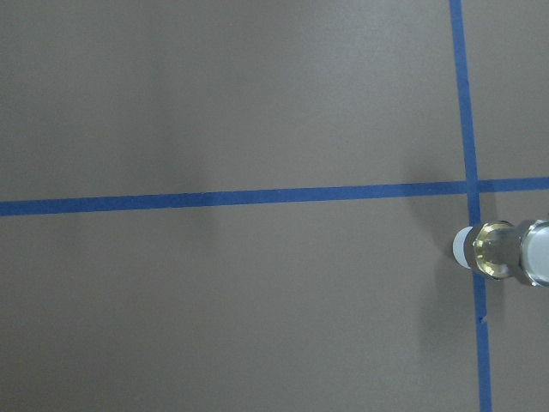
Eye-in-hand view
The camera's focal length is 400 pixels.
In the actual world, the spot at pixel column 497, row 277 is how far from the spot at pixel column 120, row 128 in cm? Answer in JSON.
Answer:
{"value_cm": 28.4}
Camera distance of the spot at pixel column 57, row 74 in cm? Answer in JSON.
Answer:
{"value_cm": 28.5}
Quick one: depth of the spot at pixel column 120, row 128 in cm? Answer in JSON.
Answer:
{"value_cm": 28.8}
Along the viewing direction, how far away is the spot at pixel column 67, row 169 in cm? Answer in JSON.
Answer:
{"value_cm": 28.4}
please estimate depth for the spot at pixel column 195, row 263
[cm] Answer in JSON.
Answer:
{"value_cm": 29.2}
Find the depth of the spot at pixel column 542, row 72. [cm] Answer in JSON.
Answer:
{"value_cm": 32.7}
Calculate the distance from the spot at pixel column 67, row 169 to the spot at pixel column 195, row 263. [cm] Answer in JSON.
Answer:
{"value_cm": 11.3}
